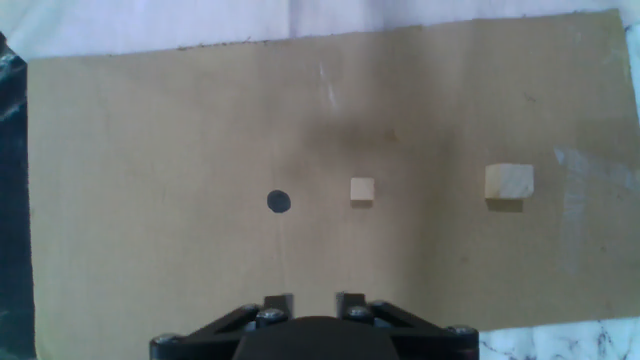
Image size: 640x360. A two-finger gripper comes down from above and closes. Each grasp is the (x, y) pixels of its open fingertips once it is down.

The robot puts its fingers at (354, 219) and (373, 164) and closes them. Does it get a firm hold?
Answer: Yes

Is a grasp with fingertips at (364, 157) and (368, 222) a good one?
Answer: Yes

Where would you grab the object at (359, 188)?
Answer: [[338, 189], [382, 190]]

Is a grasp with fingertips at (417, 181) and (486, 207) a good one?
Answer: No

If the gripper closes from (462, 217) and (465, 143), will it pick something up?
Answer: No

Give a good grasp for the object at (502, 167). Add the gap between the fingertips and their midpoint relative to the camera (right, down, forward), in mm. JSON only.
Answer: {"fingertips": [[500, 147], [510, 217]], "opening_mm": 66, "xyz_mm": [169, 6, 419]}

